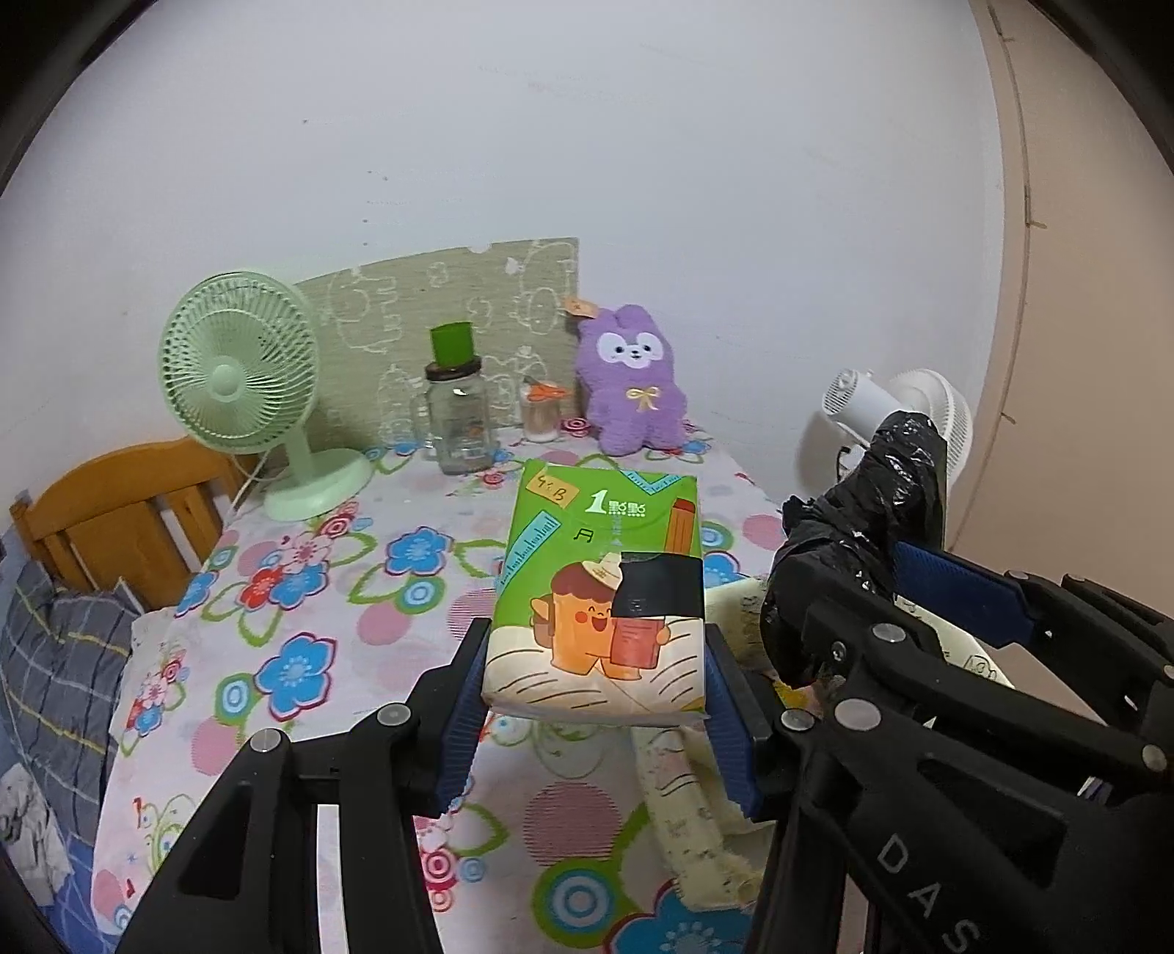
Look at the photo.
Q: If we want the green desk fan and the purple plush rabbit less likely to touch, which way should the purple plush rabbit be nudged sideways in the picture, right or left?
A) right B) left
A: A) right
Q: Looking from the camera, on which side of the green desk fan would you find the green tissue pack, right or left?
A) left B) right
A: B) right
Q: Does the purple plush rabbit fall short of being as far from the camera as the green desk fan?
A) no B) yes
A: A) no
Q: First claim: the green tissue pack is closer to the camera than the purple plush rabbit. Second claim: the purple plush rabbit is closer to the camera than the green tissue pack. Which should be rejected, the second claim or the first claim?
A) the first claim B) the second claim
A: B) the second claim
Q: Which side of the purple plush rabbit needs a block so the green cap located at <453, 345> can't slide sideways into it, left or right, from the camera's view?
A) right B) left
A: B) left
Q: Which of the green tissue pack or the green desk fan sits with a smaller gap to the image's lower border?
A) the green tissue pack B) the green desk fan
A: A) the green tissue pack
